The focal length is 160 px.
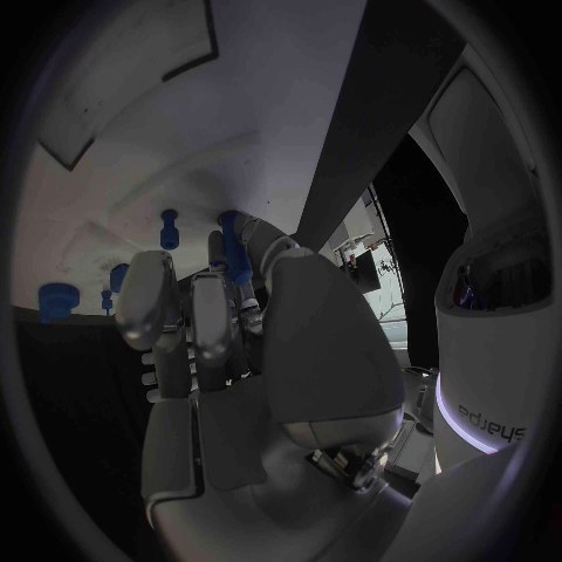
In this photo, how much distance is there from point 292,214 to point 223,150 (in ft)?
0.406

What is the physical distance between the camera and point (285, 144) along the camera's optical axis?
9.1 cm

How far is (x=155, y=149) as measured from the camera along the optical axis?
0.056 m

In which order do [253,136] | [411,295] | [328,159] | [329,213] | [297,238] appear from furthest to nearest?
1. [411,295]
2. [297,238]
3. [329,213]
4. [328,159]
5. [253,136]

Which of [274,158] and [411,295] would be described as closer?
[274,158]

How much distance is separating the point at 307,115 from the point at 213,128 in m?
0.055

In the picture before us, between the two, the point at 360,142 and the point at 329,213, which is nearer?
the point at 360,142

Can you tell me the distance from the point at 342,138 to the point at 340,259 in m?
1.892

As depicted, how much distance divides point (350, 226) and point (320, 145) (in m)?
1.647

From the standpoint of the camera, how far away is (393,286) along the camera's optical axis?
3.295 meters

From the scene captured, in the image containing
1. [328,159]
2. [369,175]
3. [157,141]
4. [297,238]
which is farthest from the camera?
[297,238]

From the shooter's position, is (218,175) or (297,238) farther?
(297,238)

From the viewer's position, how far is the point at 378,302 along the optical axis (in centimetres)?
365.4

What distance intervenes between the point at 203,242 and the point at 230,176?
82 millimetres

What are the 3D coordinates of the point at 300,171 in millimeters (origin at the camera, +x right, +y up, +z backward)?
(20, 74, -122)

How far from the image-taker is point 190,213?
105 mm

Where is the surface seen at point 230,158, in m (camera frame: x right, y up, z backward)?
(-0.027, 0.057, -0.080)

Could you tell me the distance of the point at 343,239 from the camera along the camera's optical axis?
61.52 inches

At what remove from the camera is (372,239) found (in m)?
3.048

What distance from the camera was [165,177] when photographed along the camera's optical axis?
69mm

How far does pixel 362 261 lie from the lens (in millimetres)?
1650

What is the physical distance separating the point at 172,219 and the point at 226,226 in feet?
0.143

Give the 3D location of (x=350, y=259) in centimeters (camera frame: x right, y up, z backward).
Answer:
(84.7, 19.3, -169.2)
